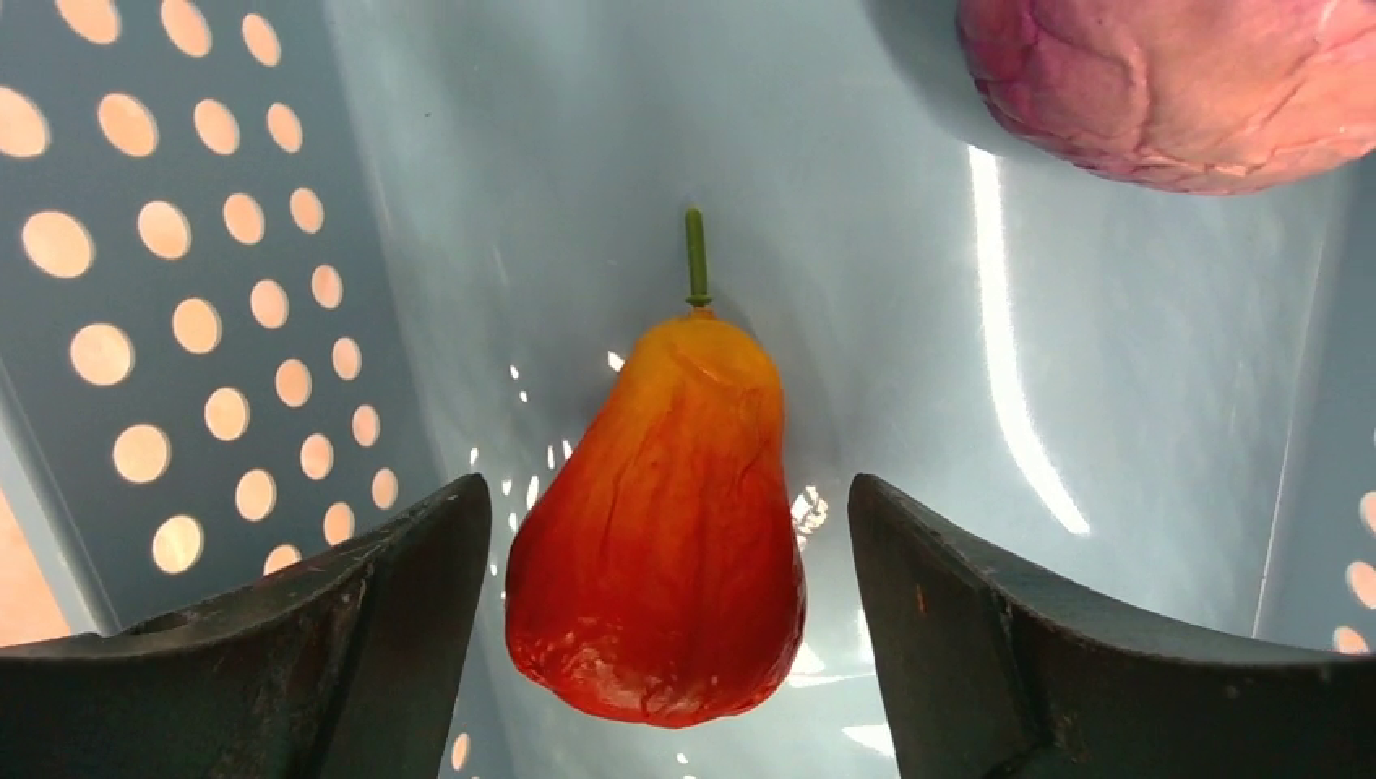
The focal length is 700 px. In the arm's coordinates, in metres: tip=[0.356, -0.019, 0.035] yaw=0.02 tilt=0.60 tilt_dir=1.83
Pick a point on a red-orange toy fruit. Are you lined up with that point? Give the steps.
Red-orange toy fruit: pixel (656, 593)
Going straight down, the gripper lands at: (669, 490)
Error right in the image ≈ 0.004 m
Error up in the image ≈ -0.003 m
Image right, in the arm's axes = (cos(yaw), sin(yaw)) = (cos(0.02), sin(0.02)) = (1.000, 0.020)
Image up, in the arm's axes = (-sin(yaw), cos(yaw)) = (-0.020, 1.000)
Move = error right · image right + error up · image up = 0.004 · (1.000, 0.020) + (-0.003) · (-0.020, 1.000) = (0.004, -0.003) m
Goal = tip + move = (0.356, -0.019) + (0.004, -0.003) = (0.360, -0.022) m
Distance to move = √(0.004² + (-0.003)²) = 0.005 m
Lined up (within 0.02 m)? 0.005 < 0.02, so yes
